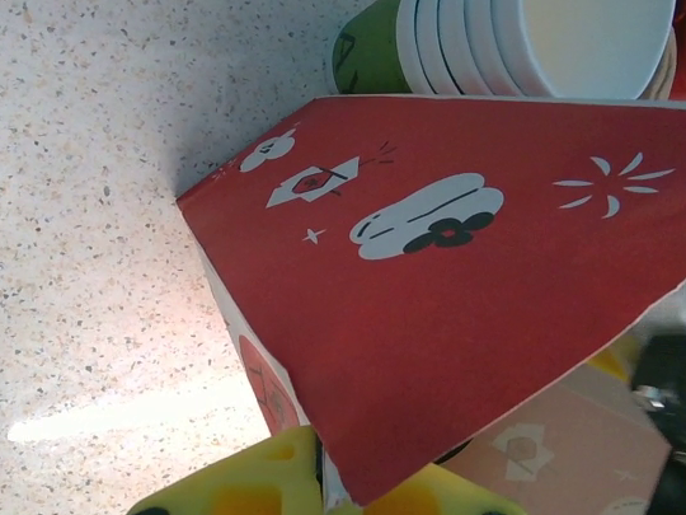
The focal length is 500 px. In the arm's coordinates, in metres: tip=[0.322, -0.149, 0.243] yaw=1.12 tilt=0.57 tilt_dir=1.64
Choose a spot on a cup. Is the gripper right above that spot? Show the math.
Cup: at (375, 51)
Going straight down, the gripper lands at: (136, 264)
Error right in the image ≈ 0.116 m
Error up in the image ≈ 0.116 m
Image right, in the arm's axes = (cos(yaw), sin(yaw)) = (cos(1.12), sin(1.12)) = (0.436, 0.900)
Image up, in the arm's axes = (-sin(yaw), cos(yaw)) = (-0.900, 0.436)
Move = error right × image right + error up × image up = 0.116 × (0.436, 0.900) + 0.116 × (-0.900, 0.436) = (-0.054, 0.155) m
Goal = tip + move = (0.322, -0.149) + (-0.054, 0.155) = (0.268, 0.006) m
Distance to move = √((-0.054)² + 0.155²) = 0.164 m
Lined up (within 0.02 m)? 0.164 ≥ 0.02, so no
